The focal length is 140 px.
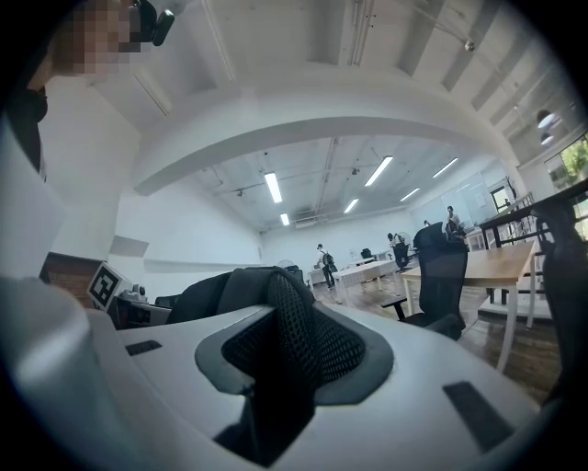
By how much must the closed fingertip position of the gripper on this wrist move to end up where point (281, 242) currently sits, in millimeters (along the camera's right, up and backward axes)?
(-598, -315, -6247)

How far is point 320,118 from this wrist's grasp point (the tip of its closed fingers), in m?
1.278

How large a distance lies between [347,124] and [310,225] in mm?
5444

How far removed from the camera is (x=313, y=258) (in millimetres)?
6196

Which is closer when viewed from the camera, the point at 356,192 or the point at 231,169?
the point at 231,169

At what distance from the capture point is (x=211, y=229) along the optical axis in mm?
2735

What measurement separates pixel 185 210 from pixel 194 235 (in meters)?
0.456

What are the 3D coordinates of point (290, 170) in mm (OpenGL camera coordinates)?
(-103, 1628, -3381)

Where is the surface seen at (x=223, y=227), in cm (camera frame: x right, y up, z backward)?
(-178.7, 16.8, -328.8)

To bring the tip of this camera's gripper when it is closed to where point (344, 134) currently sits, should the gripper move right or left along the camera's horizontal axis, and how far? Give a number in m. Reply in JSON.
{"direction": "right", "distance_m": 0.463}

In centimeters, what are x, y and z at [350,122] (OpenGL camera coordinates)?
(47.9, 96.1, -96.7)

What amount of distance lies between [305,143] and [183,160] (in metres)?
2.432

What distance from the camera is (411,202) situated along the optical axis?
5.948m

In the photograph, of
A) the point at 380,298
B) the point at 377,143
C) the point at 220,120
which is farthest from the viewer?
the point at 377,143

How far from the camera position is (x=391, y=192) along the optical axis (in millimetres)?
6154

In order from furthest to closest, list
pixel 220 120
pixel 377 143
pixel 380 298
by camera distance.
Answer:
1. pixel 377 143
2. pixel 380 298
3. pixel 220 120

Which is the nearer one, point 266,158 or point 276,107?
point 276,107

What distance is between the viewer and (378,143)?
309.6 centimetres

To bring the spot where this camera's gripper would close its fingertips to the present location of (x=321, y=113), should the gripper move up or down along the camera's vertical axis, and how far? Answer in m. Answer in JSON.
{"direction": "up", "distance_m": 1.037}

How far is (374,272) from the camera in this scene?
2.506 metres

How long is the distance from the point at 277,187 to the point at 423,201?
6969 millimetres

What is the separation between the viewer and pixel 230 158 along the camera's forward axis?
1.120 metres

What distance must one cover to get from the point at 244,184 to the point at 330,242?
441.4cm

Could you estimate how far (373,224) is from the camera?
6305 mm

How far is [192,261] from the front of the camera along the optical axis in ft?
6.444

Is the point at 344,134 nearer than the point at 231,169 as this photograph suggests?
Yes

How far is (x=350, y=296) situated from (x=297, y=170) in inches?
144.65
